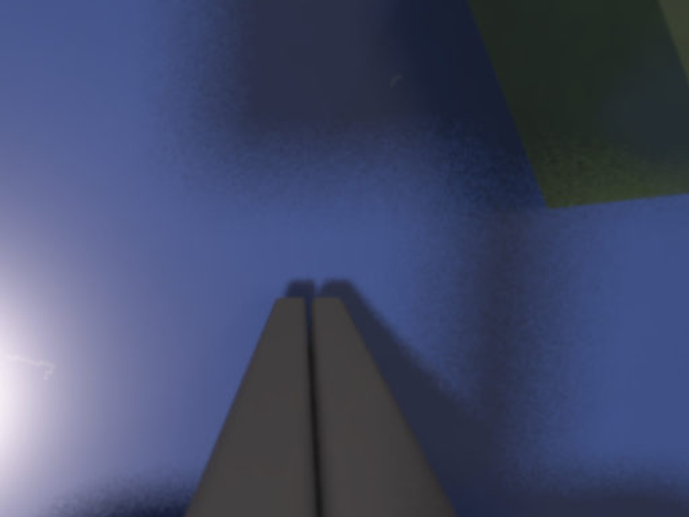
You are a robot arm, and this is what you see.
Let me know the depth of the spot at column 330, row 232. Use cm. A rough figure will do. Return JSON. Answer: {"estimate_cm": 14}
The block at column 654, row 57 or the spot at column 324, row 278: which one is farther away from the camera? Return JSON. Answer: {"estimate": "spot at column 324, row 278"}
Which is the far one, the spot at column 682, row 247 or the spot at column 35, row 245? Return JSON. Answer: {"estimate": "spot at column 682, row 247"}
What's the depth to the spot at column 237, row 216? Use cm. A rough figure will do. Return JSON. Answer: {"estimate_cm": 14}
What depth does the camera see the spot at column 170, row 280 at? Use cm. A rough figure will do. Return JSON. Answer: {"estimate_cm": 14}
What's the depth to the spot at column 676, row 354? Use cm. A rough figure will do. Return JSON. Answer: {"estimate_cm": 15}
